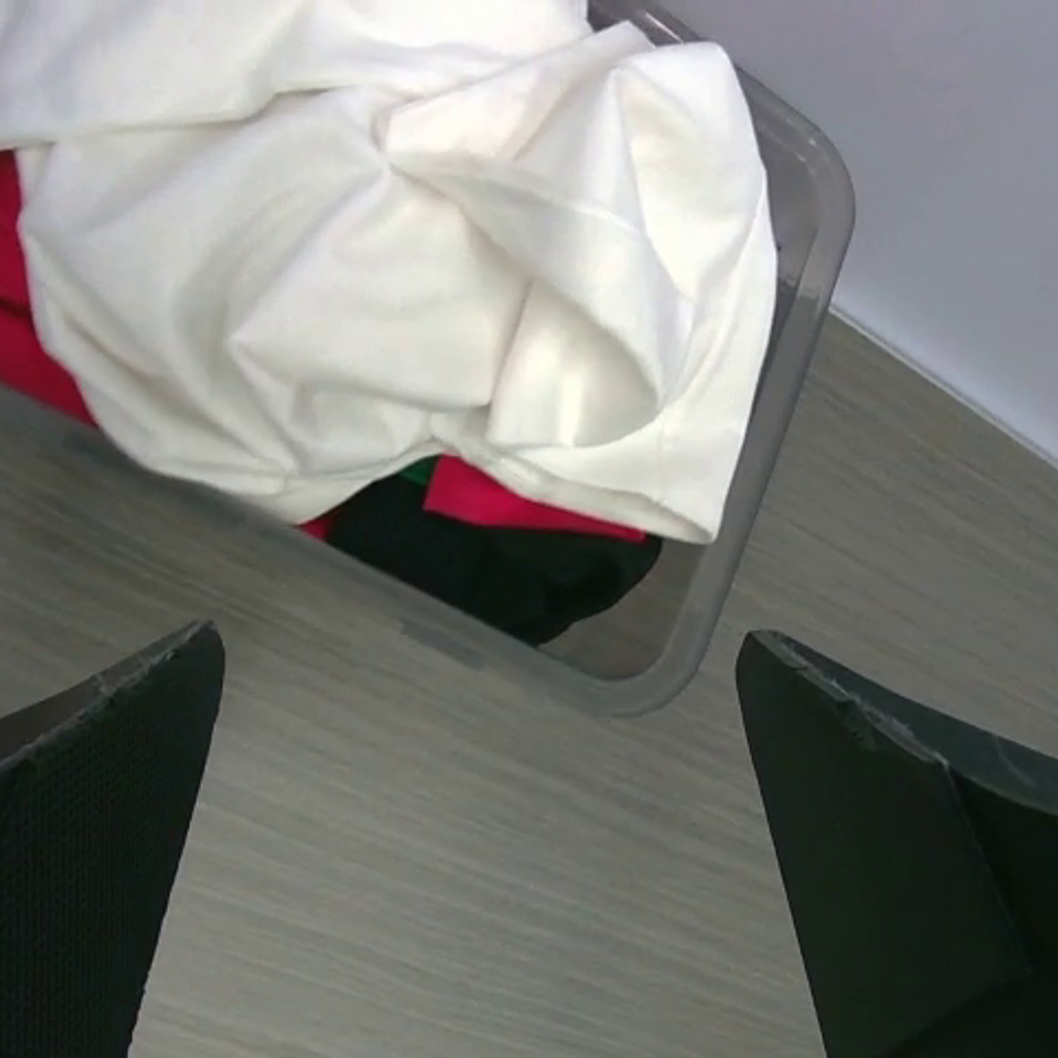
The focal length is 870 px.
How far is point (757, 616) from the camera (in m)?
0.478
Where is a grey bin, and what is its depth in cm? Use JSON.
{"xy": [629, 660], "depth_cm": 35.6}
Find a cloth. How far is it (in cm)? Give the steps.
Location: (532, 583)
Endpoints: (332, 528), (619, 597)
Size in the image = √((619 − 332)² + (597 − 528)²) = 295 px
Physical size ≈ 12.6 cm
Distance = focal length × physical size ÷ size in the image = 870 × 12.6 ÷ 295 = 37.2 cm
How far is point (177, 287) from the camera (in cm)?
27.3
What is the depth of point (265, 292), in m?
0.267
